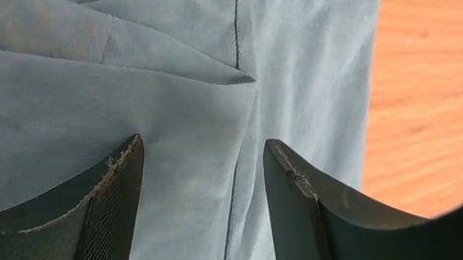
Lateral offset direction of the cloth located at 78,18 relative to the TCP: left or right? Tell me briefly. Measured against the claw, the cloth located at 78,18 lies left.
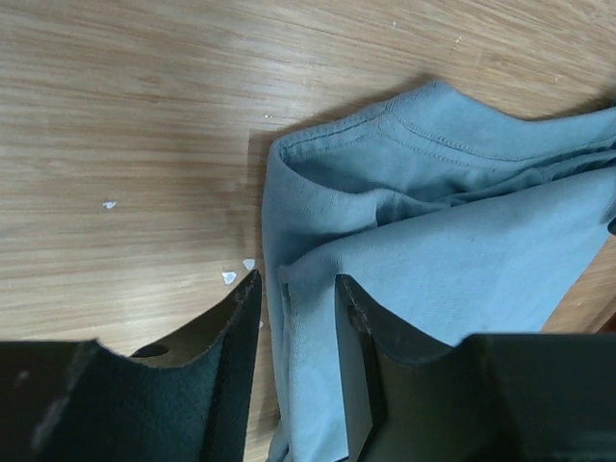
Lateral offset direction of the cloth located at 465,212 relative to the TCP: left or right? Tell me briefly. Measured against the claw, the cloth located at 465,212 lies right.
